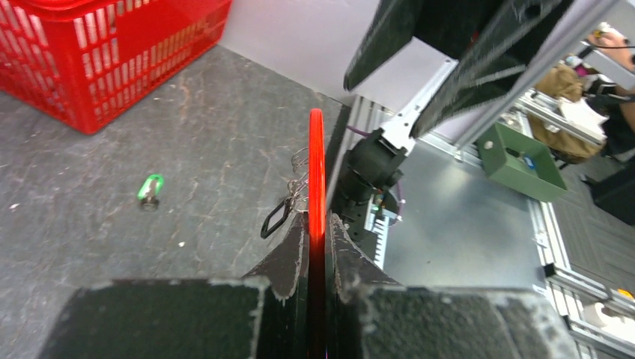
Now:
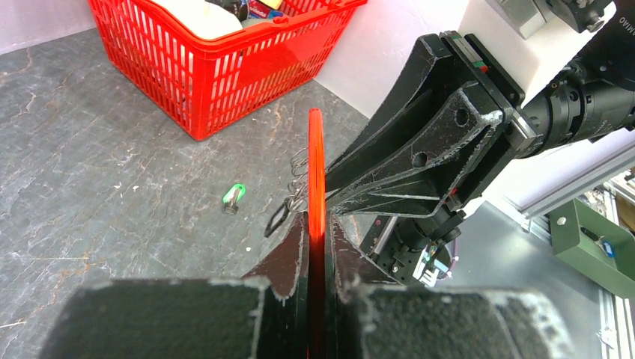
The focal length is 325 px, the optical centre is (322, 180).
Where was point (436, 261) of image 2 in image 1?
[384, 209]
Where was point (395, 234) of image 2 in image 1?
[339, 191]
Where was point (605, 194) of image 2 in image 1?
[518, 113]
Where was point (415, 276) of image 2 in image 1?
[367, 228]
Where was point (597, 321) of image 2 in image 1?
[531, 228]
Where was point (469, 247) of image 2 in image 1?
[413, 187]
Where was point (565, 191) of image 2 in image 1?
[486, 118]
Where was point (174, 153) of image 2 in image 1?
[61, 155]
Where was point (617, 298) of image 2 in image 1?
[542, 203]
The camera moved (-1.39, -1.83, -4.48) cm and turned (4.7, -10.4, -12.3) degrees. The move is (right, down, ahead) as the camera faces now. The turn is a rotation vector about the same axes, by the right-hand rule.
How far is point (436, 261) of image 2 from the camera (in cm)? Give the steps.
In image 1: (384, 209)
Lens distortion: small
With the camera's turn undone = (384, 209) rotated by (-4.7, 10.4, 12.3) degrees = (438, 258)
Parallax in y = 258 - 261 = -3 px, too small to triangulate
Estimated depth: about 62.4 cm
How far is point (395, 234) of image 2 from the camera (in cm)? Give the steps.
In image 1: (339, 191)
Lens distortion: small
With the camera's turn undone = (339, 191) rotated by (-4.7, 10.4, 12.3) degrees = (393, 228)
Parallax in y = 228 - 234 = -6 px, too small to triangulate
Estimated depth: about 61.9 cm
